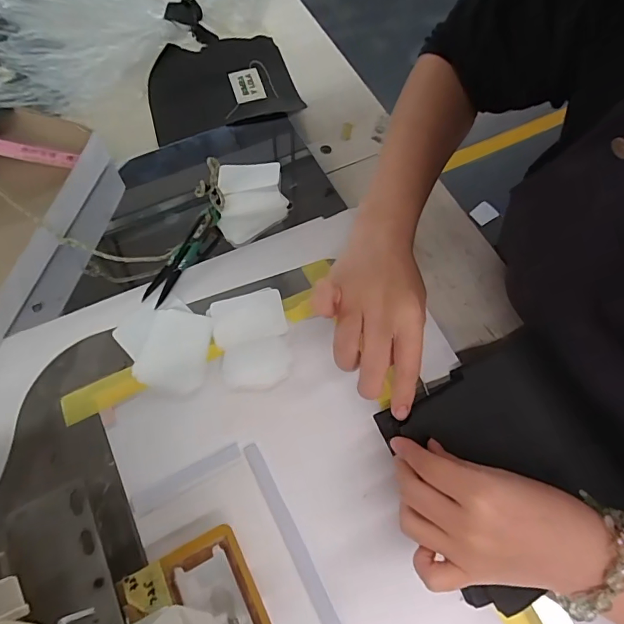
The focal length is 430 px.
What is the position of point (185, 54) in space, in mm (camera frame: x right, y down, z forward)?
(-147, -299, 507)

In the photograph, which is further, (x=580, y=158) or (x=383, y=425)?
(x=383, y=425)

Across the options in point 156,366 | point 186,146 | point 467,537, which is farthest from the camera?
point 186,146

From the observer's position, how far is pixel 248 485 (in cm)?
32.2

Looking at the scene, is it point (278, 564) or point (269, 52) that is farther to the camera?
point (269, 52)

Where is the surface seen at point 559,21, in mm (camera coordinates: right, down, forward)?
(141, -166, 248)

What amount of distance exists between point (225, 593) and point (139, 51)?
0.502 metres

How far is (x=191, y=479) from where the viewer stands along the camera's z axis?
32.1 cm

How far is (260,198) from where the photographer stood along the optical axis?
1.354 feet

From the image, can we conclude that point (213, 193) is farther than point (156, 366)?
Yes

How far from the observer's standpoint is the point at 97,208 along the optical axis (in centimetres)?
41.1

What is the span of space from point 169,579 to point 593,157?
36.2 cm

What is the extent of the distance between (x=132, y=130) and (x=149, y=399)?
0.305 m

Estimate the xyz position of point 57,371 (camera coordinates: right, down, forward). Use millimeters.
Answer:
(-206, 48, 353)

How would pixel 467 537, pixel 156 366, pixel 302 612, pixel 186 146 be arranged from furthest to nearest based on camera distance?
pixel 186 146
pixel 156 366
pixel 302 612
pixel 467 537

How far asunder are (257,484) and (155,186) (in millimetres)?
324

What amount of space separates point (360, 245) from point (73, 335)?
248mm

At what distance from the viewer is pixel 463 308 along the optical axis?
407mm

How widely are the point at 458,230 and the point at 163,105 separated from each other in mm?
354

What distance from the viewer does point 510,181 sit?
150.3cm

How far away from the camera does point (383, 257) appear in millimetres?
306

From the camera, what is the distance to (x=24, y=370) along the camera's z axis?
352 millimetres

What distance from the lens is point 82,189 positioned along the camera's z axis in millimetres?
397
